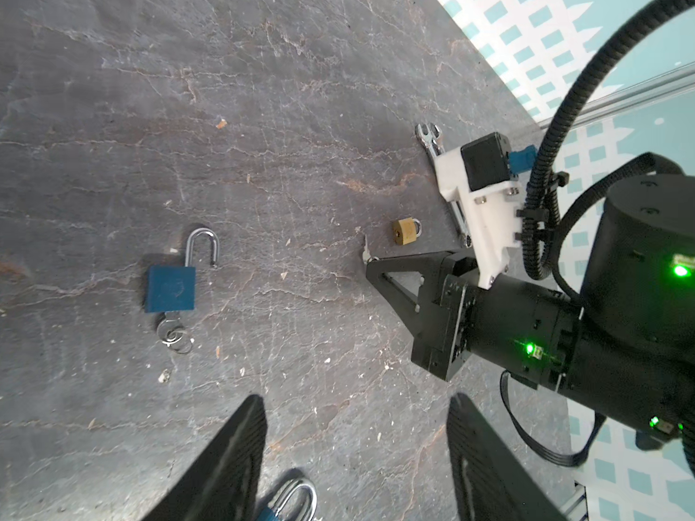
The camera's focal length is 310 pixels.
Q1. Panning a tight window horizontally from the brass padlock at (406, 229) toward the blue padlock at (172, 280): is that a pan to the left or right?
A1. left

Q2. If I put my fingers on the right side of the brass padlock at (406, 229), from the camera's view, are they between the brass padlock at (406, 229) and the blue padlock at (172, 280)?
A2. no

